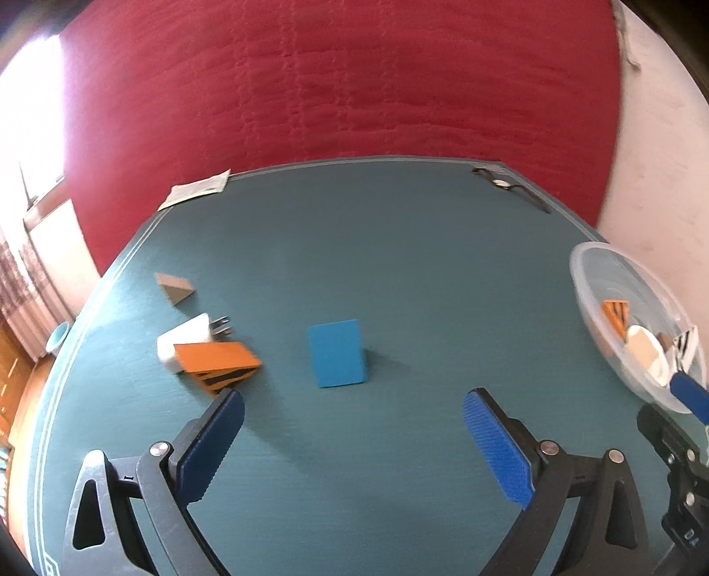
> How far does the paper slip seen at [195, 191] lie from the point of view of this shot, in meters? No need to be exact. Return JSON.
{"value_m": 0.41}
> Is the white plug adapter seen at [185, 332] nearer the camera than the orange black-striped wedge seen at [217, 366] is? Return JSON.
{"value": false}
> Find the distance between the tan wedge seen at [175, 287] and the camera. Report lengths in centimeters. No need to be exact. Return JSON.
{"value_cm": 21}
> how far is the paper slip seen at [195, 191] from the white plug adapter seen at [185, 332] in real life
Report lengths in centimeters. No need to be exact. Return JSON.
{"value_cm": 40}
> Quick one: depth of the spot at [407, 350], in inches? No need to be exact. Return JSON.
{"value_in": 7}
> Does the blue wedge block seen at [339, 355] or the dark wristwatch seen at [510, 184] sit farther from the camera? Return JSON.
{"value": "dark wristwatch"}
